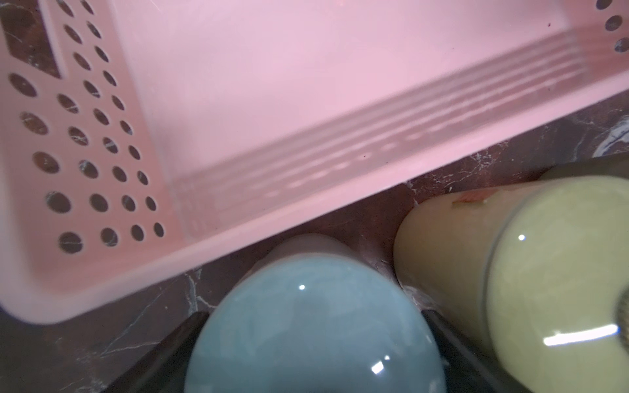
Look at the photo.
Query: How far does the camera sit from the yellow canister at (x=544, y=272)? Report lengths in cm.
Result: 6.6 centimetres
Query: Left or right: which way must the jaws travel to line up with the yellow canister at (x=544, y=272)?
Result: right
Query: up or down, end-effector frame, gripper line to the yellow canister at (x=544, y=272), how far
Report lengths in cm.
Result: up by 3.9 centimetres
